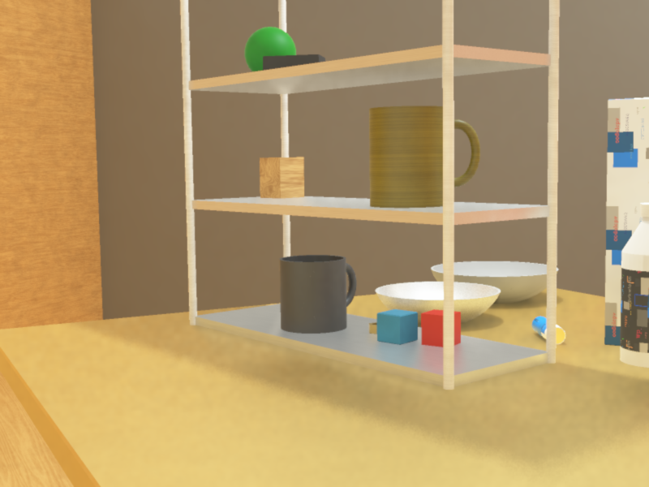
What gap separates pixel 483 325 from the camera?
3.829ft

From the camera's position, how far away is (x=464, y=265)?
145.6cm

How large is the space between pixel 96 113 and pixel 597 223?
2.928 meters

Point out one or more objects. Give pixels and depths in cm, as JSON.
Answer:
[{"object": "battery", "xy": [542, 329], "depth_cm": 106.3}, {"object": "mug", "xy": [315, 293], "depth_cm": 106.4}]

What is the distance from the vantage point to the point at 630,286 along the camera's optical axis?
92.9 centimetres

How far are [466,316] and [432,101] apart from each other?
10.667 ft

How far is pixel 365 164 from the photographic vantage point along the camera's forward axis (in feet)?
14.721

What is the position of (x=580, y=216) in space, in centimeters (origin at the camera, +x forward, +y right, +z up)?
(401.4, 114.2, 12.1)

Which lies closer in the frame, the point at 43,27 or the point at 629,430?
the point at 629,430

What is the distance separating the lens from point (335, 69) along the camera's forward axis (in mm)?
944

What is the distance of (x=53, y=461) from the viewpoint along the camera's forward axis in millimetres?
3183

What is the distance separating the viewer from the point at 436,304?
112.3 centimetres

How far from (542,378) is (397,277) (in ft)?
11.744

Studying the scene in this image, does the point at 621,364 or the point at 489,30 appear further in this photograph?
the point at 489,30

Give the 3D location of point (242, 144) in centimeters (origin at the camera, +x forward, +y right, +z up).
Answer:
(481.8, -44.1, 53.2)

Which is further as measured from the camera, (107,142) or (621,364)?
(107,142)

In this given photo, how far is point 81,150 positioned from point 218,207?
4.278m

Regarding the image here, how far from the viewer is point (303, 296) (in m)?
1.066
